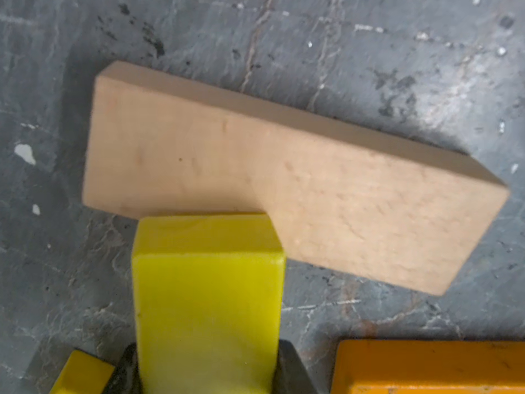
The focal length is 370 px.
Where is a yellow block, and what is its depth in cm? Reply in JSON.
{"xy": [209, 264], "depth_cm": 6.9}
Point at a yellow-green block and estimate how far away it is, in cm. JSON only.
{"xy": [75, 392], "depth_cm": 11.6}
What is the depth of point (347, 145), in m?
0.074
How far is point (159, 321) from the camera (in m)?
0.073
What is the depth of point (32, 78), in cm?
8.7
